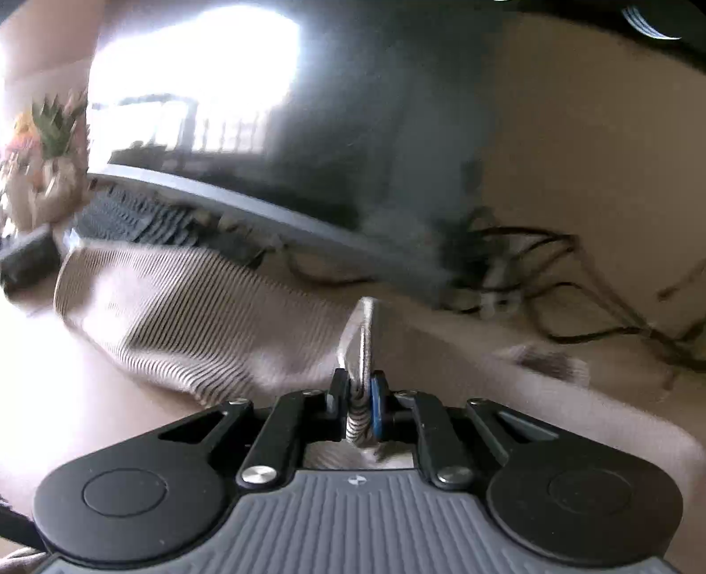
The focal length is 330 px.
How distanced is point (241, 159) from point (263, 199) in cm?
4.5

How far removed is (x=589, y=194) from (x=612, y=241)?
0.166 feet

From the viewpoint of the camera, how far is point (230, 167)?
0.868ft

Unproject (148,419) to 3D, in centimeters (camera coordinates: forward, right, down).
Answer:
(16.7, -12.9, 8.1)

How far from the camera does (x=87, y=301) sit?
0.238 metres

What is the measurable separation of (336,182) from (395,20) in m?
0.108

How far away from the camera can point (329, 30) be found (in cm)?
16.4

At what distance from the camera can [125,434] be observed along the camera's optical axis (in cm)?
15.4

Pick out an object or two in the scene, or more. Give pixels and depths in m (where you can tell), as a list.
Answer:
- potted plant (51, 144)
- striped shirt (197, 326): 0.193 m

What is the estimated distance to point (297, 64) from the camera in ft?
0.620

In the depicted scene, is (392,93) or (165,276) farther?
(165,276)

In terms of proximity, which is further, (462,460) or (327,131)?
(327,131)

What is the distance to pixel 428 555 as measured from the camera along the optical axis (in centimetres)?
3.5

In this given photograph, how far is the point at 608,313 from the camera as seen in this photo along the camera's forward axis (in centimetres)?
26.1

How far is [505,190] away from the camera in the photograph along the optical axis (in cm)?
30.9

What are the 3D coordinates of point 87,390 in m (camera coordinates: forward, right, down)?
(0.175, -0.194, 0.073)

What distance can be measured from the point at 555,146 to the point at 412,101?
0.654 ft

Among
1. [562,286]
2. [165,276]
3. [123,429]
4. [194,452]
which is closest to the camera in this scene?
[194,452]
